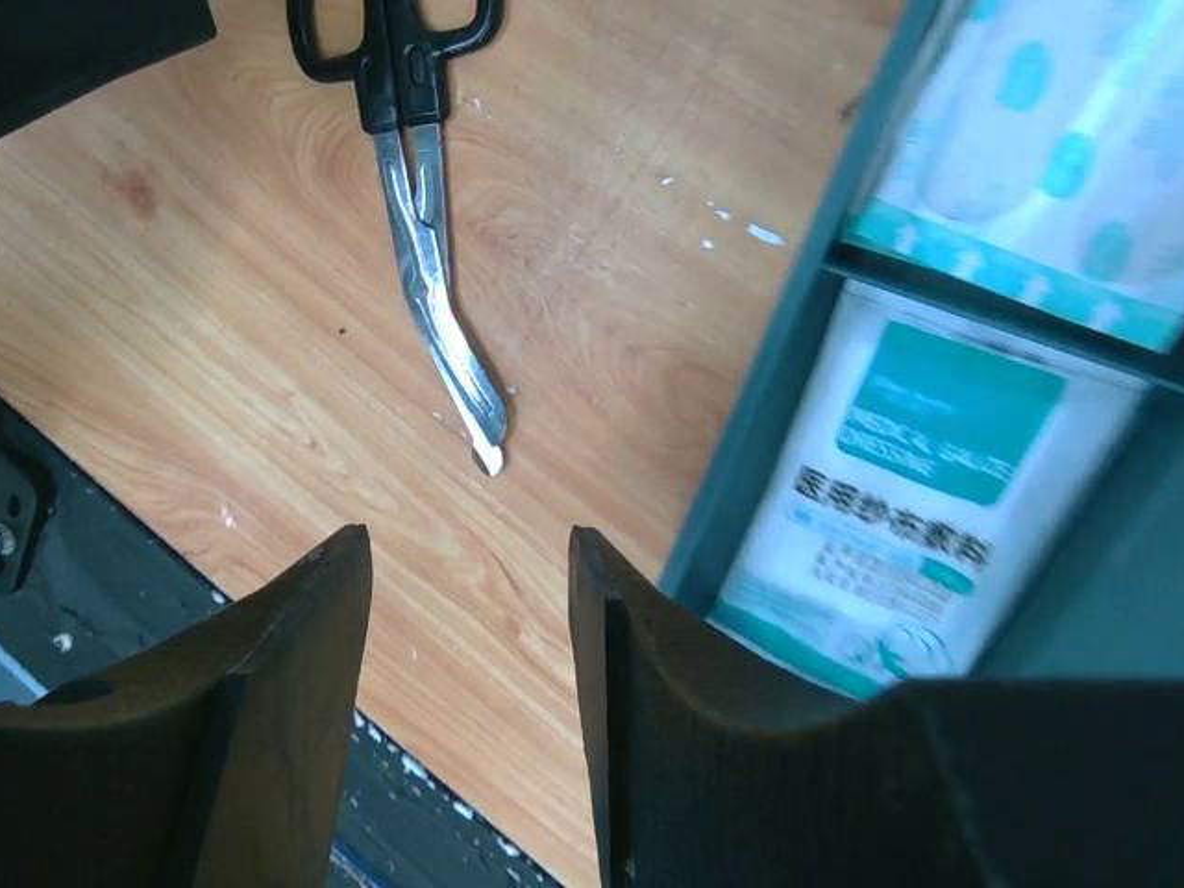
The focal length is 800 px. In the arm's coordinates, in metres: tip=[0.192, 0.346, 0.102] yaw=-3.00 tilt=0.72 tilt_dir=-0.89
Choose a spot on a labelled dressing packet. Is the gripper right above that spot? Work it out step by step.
Labelled dressing packet: pixel (955, 430)
Where the gripper would land: (599, 440)
Error right in the picture ≈ 0.084 m
Error up in the picture ≈ 0.015 m
Picture right, in the arm's axes = (cos(yaw), sin(yaw)) = (cos(-3.00), sin(-3.00)) = (-0.990, -0.141)
Picture up, in the arm's axes = (-sin(yaw), cos(yaw)) = (0.141, -0.990)
Move = error right × picture right + error up × picture up = 0.084 × (-0.990, -0.141) + 0.015 × (0.141, -0.990) = (-0.081, -0.027) m
New position = tip + move = (0.192, 0.346) + (-0.081, -0.027) = (0.111, 0.319) m
Length of the move = √((-0.081)² + (-0.027)²) = 0.085 m
Lined up (within 0.02 m)? 0.085 ≥ 0.02, so no
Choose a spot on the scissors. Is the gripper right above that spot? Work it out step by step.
Scissors: pixel (394, 69)
Where the gripper would land: (599, 440)
Error right in the picture ≈ -0.056 m
Error up in the picture ≈ 0.097 m
Picture right, in the arm's axes = (cos(yaw), sin(yaw)) = (cos(-3.00), sin(-3.00)) = (-0.990, -0.141)
Picture up, in the arm's axes = (-sin(yaw), cos(yaw)) = (0.141, -0.990)
Move = error right × picture right + error up × picture up = -0.056 × (-0.990, -0.141) + 0.097 × (0.141, -0.990) = (0.069, -0.088) m
New position = tip + move = (0.192, 0.346) + (0.069, -0.088) = (0.261, 0.258) m
Length of the move = √(0.069² + (-0.088)²) = 0.112 m
Lined up (within 0.02 m)? 0.112 ≥ 0.02, so no
